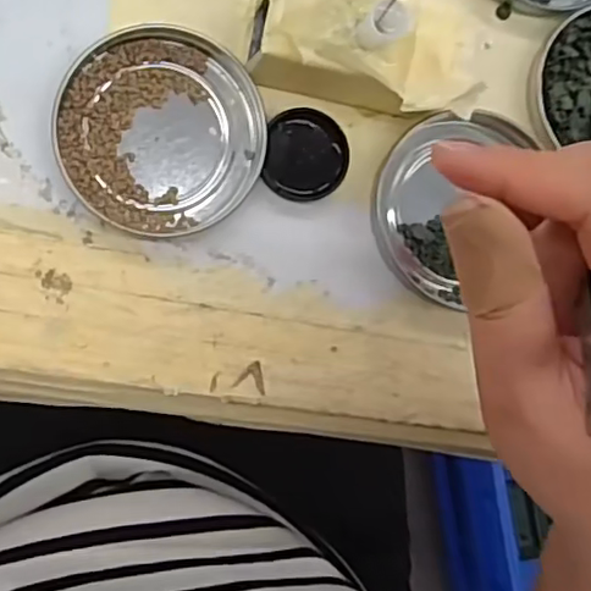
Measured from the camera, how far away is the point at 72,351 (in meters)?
0.25

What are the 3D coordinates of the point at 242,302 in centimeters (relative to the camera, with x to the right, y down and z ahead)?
(-2.1, 0.2, 27.6)

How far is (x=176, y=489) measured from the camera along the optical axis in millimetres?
377

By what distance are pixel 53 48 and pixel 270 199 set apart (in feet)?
0.34

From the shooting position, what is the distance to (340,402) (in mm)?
287

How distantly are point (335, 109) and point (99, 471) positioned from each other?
0.769 ft

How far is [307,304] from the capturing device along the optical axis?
0.28 m

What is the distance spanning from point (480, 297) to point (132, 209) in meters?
0.13

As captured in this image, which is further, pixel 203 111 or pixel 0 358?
pixel 203 111

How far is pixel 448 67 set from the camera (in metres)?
0.27

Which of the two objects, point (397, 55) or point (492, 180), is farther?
point (397, 55)

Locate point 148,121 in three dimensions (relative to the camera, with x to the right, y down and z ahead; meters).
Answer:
(-0.057, -0.067, 0.265)

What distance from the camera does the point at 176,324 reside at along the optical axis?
0.27 m

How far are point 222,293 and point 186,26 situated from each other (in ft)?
0.35

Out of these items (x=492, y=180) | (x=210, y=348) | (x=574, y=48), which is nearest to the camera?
(x=492, y=180)

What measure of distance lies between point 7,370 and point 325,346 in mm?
122

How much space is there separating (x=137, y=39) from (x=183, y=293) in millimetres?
100

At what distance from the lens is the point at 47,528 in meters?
0.34

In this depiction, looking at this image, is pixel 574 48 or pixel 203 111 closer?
pixel 203 111

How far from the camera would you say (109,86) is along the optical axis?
0.26m

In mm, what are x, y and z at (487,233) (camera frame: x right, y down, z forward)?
(46, -16, 190)

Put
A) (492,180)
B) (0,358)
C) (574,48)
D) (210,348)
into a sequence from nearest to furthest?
(492,180)
(0,358)
(210,348)
(574,48)

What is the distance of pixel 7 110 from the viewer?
0.25 meters
